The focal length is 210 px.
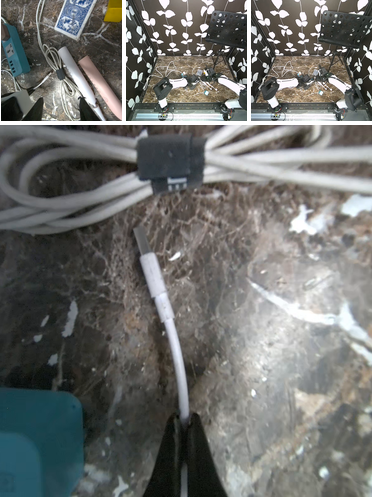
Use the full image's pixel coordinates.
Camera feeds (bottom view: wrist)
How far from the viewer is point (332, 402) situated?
0.10 meters

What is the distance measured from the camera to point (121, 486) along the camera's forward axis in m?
0.12

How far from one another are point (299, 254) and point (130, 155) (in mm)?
82

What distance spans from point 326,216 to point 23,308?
0.15m

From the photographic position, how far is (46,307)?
103 mm

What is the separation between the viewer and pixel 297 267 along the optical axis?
0.10 metres

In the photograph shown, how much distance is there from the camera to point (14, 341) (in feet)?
0.35

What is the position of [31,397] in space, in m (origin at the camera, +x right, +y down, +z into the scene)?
(-0.077, 0.040, 0.102)

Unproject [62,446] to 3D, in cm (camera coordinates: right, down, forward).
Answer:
(-5.6, 5.7, 9.4)

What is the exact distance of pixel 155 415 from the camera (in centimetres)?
10.9

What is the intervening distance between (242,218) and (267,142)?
31 mm

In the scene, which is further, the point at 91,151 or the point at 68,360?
the point at 68,360

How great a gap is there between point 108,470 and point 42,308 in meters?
0.09

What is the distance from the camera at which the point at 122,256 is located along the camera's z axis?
0.323 ft

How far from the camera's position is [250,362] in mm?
103

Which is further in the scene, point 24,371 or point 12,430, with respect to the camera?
point 24,371
